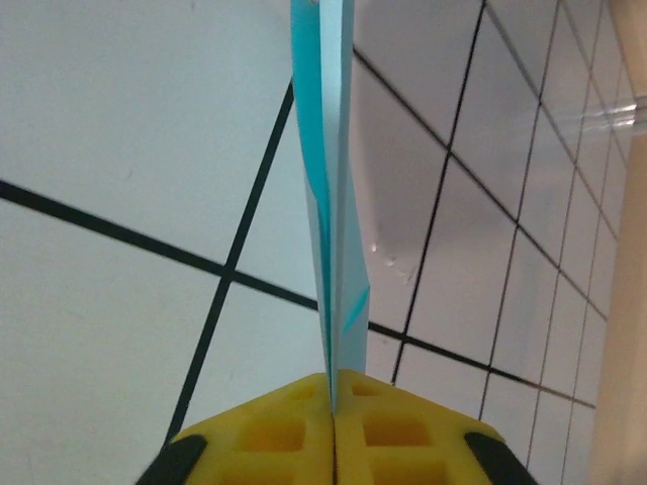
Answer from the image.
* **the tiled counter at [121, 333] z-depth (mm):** 104
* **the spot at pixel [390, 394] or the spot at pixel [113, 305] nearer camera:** spot at pixel [390, 394]
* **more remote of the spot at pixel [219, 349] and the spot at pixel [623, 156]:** spot at pixel [623, 156]
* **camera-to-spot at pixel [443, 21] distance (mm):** 202
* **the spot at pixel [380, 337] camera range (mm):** 177
